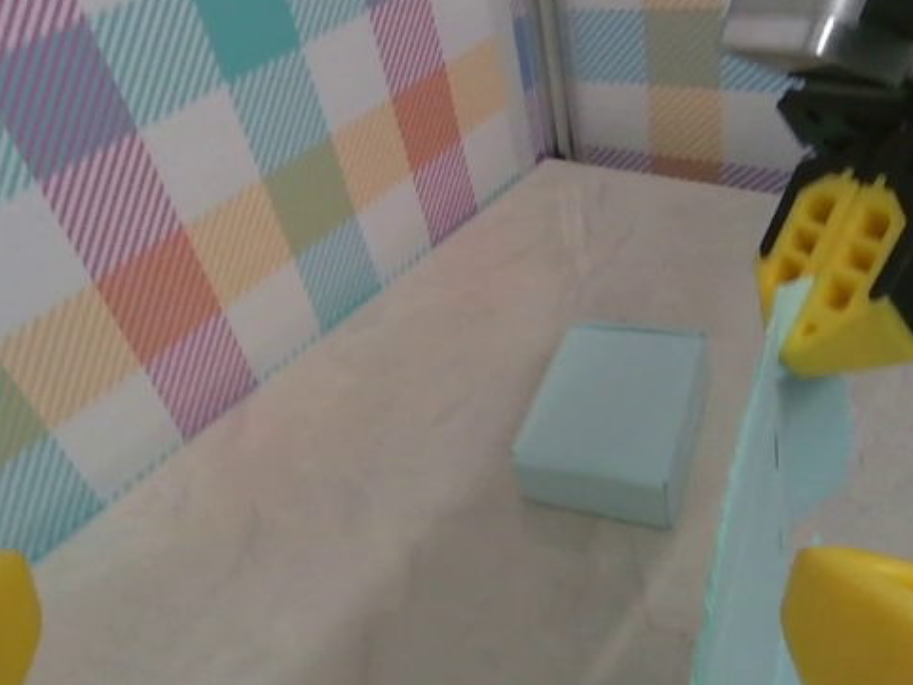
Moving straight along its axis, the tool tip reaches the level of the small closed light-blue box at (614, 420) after 353mm.
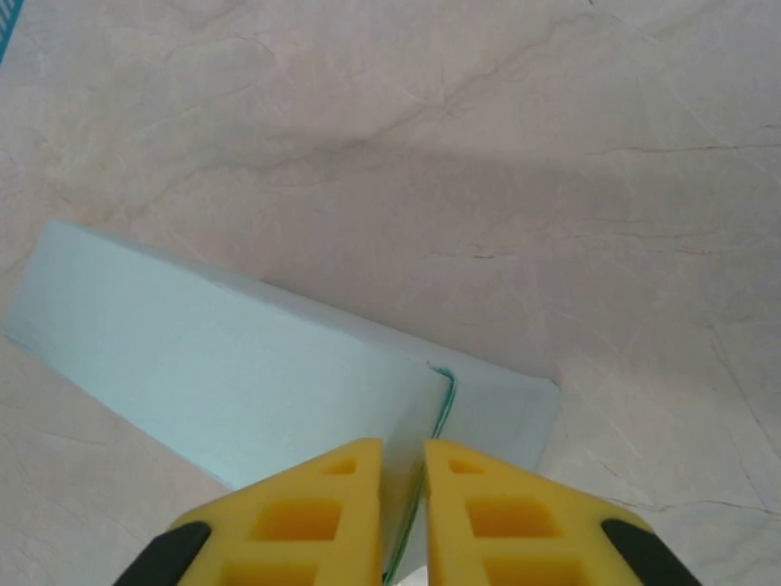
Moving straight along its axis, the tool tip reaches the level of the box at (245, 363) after 29mm.
